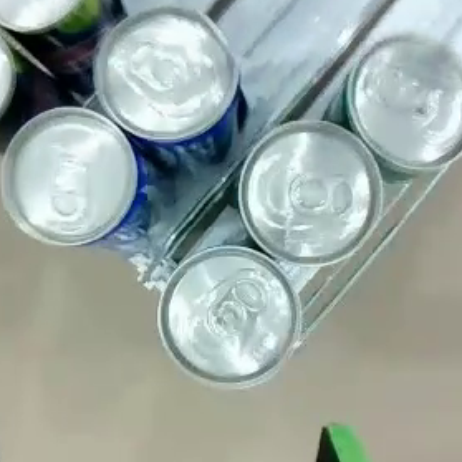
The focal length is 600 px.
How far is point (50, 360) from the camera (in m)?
0.378
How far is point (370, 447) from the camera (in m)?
0.348
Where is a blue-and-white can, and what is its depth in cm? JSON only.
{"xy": [168, 72], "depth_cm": 21.3}
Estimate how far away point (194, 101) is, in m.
0.213
